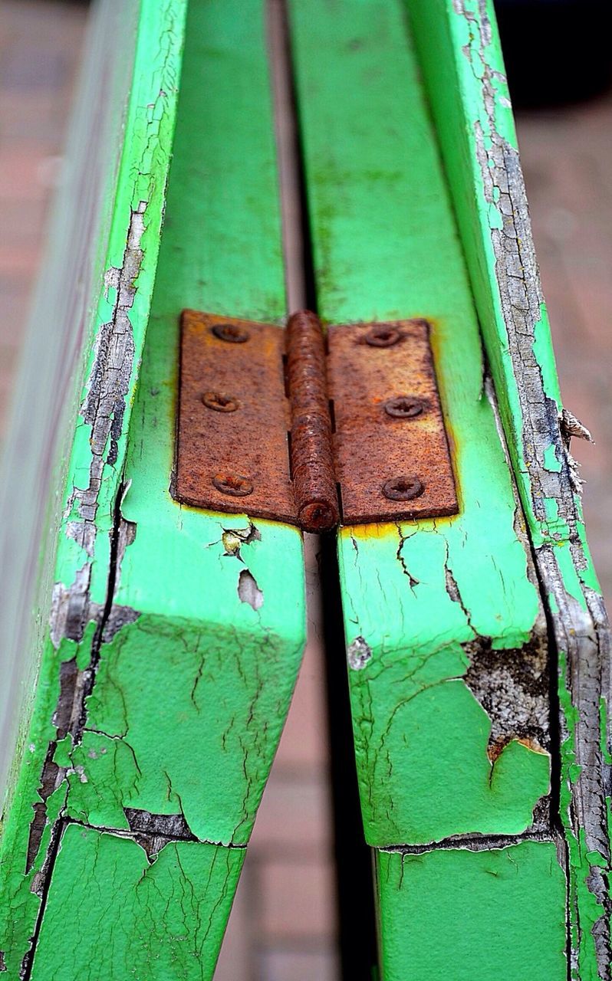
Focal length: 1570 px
**Question:** I'm wondering how far the rusty metal hinge near [311, 422] is from pixel [64, 630].
A) 2.4 cm
B) 9.6 cm
C) 4.8 cm
D) 19.4 cm
**Answer:** B) 9.6 cm

**Question:** I'm wondering how far pixel [425, 690] is from the hinge pin near [311, 426].
A) 12.5 cm
B) 27.5 cm
C) 8.4 cm
D) 18.5 cm
**Answer:** C) 8.4 cm

**Question:** I'm wondering how far pixel [450, 222] is from pixel [481, 364].
A) 4.1 cm
B) 6.3 cm
**Answer:** B) 6.3 cm

**Question:** Give me the depth of the rusty metal hinge near [311, 422].
A) 12.7 cm
B) 75.2 cm
C) 23.0 cm
D) 41.6 cm
**Answer:** D) 41.6 cm

**Question:** Say the depth of the hinge pin near [311, 426].
A) 41.5 cm
B) 11.9 cm
C) 18.0 cm
D) 27.4 cm
**Answer:** A) 41.5 cm

**Question:** What distance is pixel [481, 364] from the camera at?
A) 41.6 cm
B) 9.8 cm
C) 20.2 cm
**Answer:** A) 41.6 cm

